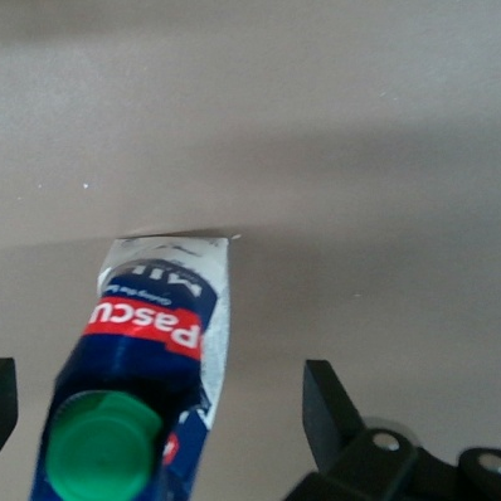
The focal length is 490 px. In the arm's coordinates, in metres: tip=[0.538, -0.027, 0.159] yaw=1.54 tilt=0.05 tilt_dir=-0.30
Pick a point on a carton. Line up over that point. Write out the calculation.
Carton: at (161, 312)
Going straight down, the gripper lands at: (159, 388)
Error right in the image ≈ 0.001 m
Error up in the image ≈ 0.024 m
Image right, in the arm's axes = (cos(yaw), sin(yaw)) = (cos(1.54), sin(1.54)) = (0.031, 1.000)
Image up, in the arm's axes = (-sin(yaw), cos(yaw)) = (-1.000, 0.031)
Move = error right × image right + error up × image up = 0.001 × (0.031, 1.000) + 0.024 × (-1.000, 0.031) = (-0.024, 0.002) m
Target = tip + move = (0.538, -0.027) + (-0.024, 0.002) = (0.514, -0.025) m
Distance to move = √((-0.024)² + 0.002²) = 0.024 m
Lined up before moving (within 0.02 m)? 0.024 ≥ 0.02, so no
